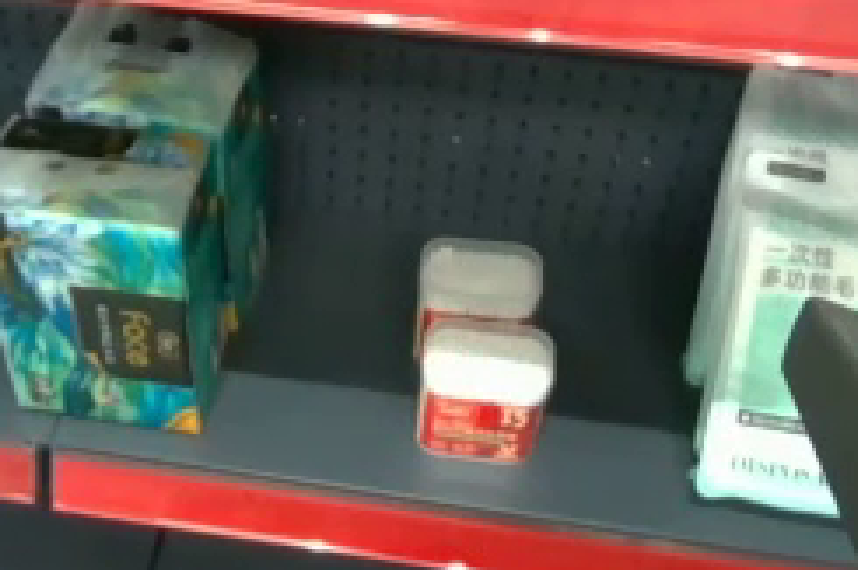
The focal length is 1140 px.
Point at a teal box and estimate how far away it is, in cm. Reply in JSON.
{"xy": [92, 204], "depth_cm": 63.6}
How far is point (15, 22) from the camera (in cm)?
82.0
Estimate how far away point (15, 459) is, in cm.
74.4
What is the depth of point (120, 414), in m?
0.746
